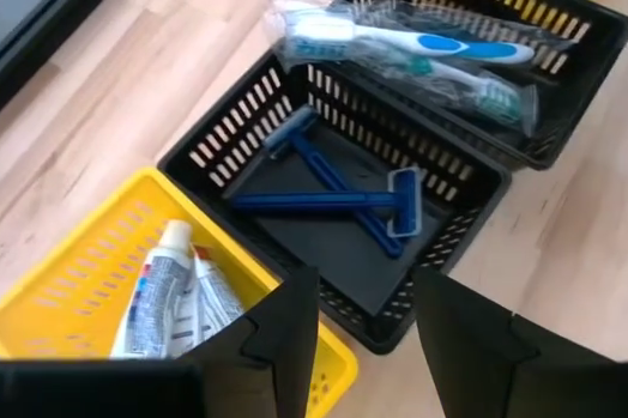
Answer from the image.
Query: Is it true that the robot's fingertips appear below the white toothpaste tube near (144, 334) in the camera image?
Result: No.
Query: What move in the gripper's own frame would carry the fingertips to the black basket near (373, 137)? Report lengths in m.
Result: The hand-frame displacement from the fingertips to the black basket near (373, 137) is 0.015 metres to the right, 0.021 metres up and 0.150 metres forward.
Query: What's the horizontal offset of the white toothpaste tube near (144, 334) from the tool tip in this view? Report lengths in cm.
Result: My estimate is 10.8 centimetres to the left.
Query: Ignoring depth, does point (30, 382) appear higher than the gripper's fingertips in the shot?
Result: No.
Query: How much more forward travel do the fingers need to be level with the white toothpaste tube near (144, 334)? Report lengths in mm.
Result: 70 millimetres from the fingertips.
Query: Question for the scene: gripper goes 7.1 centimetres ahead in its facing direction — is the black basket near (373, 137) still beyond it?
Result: Yes.
